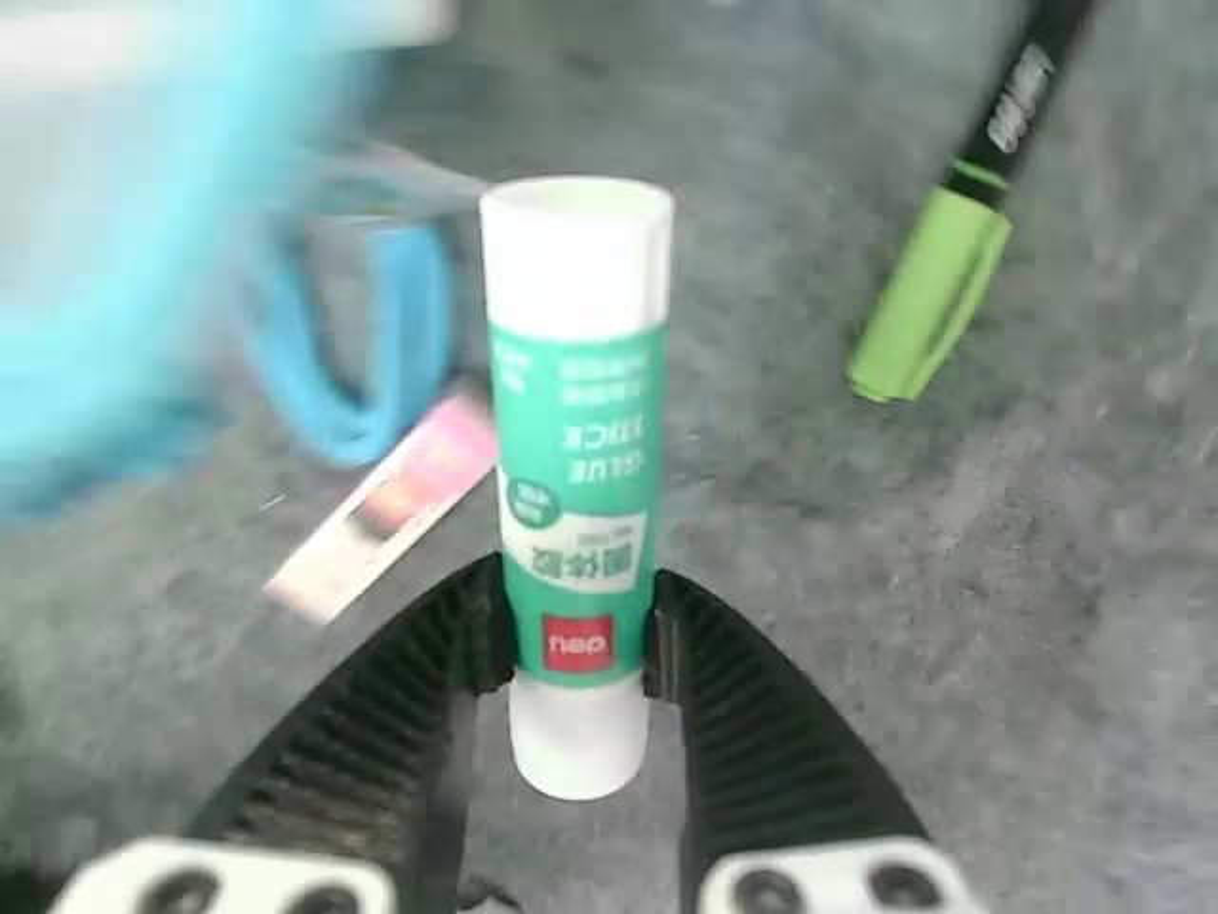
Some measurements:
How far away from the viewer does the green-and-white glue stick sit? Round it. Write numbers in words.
Ten centimetres
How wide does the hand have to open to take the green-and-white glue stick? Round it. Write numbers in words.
Two centimetres
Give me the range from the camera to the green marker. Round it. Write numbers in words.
Sixteen centimetres
